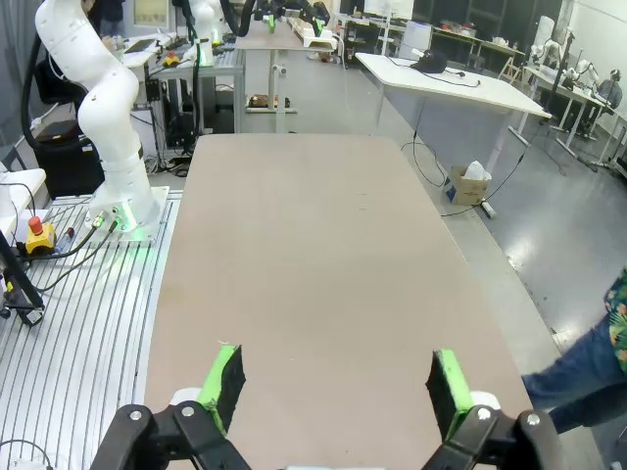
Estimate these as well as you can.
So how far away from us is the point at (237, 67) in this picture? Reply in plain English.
Estimated at 2.05 meters.
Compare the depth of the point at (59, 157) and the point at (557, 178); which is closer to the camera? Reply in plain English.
The point at (59, 157), I think.
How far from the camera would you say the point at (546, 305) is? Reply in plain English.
1.76 meters, roughly.
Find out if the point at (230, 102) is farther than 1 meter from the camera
yes
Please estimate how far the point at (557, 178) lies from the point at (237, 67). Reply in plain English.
Looks like 3.23 meters.
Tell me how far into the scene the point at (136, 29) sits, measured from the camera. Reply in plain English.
Roughly 2.67 meters.
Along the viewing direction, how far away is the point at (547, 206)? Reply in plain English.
Close to 2.56 meters.
